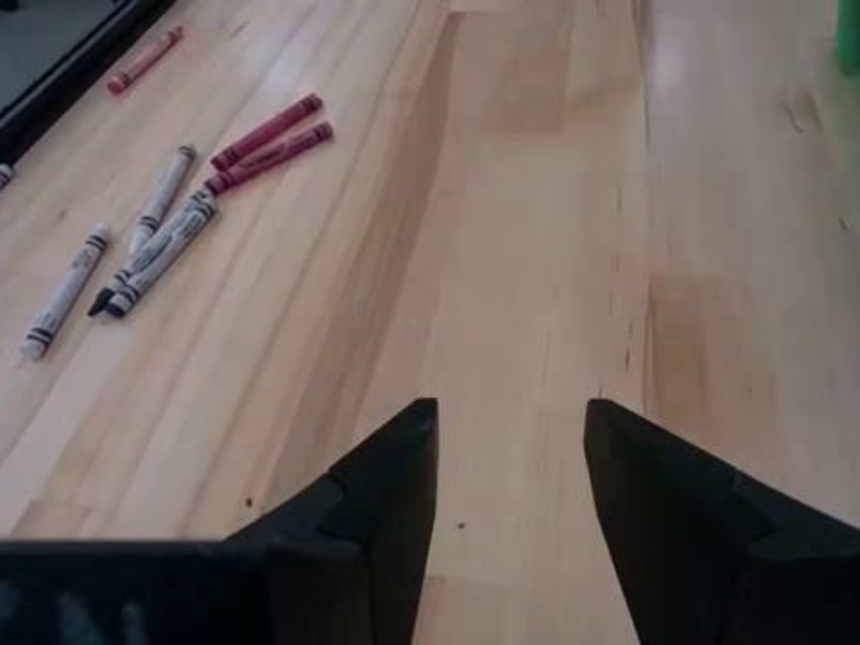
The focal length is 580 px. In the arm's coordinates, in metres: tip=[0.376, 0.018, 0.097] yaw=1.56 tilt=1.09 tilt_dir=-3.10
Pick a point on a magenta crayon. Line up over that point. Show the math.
Magenta crayon: at (126, 77)
Where the gripper would land: (532, 596)
Offset right in the picture ≈ -0.260 m
Offset up in the picture ≈ 0.341 m
Picture right, in the arm's axes = (cos(yaw), sin(yaw)) = (cos(1.56), sin(1.56)) = (0.011, 1.000)
Picture up, in the arm's axes = (-sin(yaw), cos(yaw)) = (-1.000, 0.011)
Move = offset right × picture right + offset up × picture up = -0.260 × (0.011, 1.000) + 0.341 × (-1.000, 0.011) = (-0.344, -0.256) m
Goal = tip + move = (0.376, 0.018) + (-0.344, -0.256) = (0.032, -0.238) m
Length of the move = √((-0.344)² + (-0.256)²) = 0.429 m
Lined up to begin with (within 0.02 m)? 0.429 ≥ 0.02, so no
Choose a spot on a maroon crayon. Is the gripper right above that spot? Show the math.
Maroon crayon: at (309, 106)
Where the gripper would land: (532, 596)
Offset right in the picture ≈ -0.118 m
Offset up in the picture ≈ 0.285 m
Picture right, in the arm's axes = (cos(yaw), sin(yaw)) = (cos(1.56), sin(1.56)) = (0.011, 1.000)
Picture up, in the arm's axes = (-sin(yaw), cos(yaw)) = (-1.000, 0.011)
Move = offset right × picture right + offset up × picture up = -0.118 × (0.011, 1.000) + 0.285 × (-1.000, 0.011) = (-0.286, -0.115) m
Goal = tip + move = (0.376, 0.018) + (-0.286, -0.115) = (0.090, -0.097) m
Length of the move = √((-0.286)² + (-0.115)²) = 0.308 m
Lined up (within 0.02 m)? 0.308 ≥ 0.02, so no
